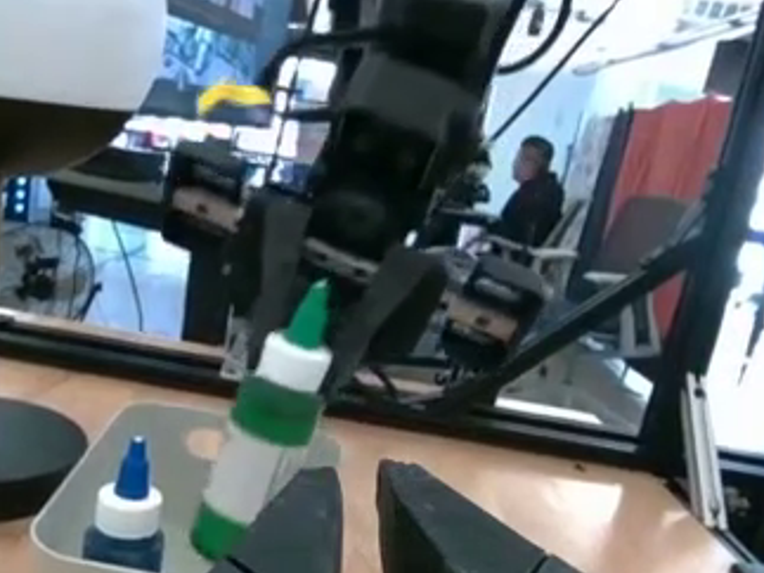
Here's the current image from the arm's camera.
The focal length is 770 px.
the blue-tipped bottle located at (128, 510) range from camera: 29cm
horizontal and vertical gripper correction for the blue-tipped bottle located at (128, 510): 7cm left, then 10cm down
